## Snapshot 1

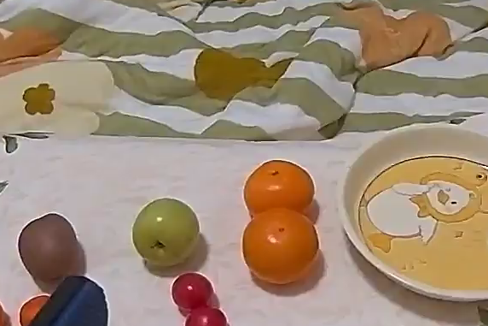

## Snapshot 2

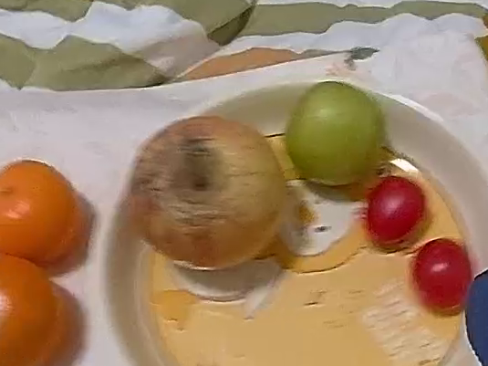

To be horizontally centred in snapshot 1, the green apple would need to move right.
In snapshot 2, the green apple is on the right.
